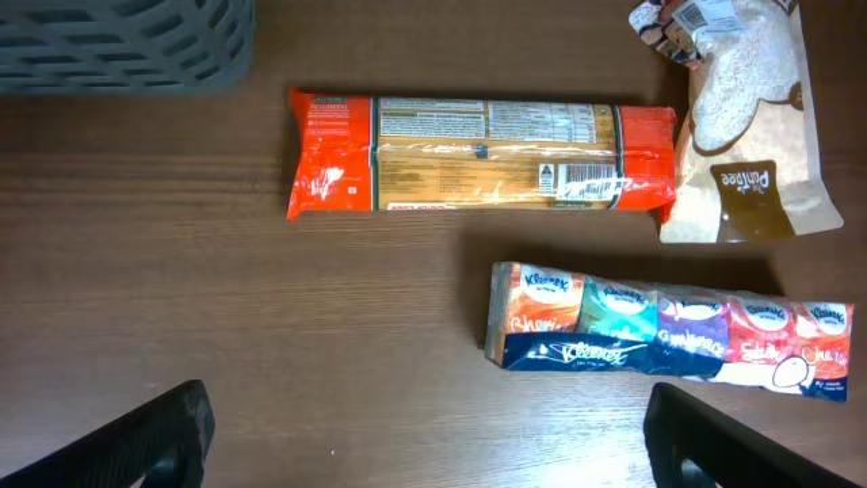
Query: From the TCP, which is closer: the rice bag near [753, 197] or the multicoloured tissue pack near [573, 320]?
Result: The multicoloured tissue pack.
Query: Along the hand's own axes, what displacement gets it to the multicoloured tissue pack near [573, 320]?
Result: Right: 9.4 cm; down: 9.5 cm; forward: 17.2 cm.
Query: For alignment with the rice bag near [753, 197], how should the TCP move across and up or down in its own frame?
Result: Right: 26.8 cm; down: 4.4 cm.
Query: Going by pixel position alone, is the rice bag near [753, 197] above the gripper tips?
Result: Yes.
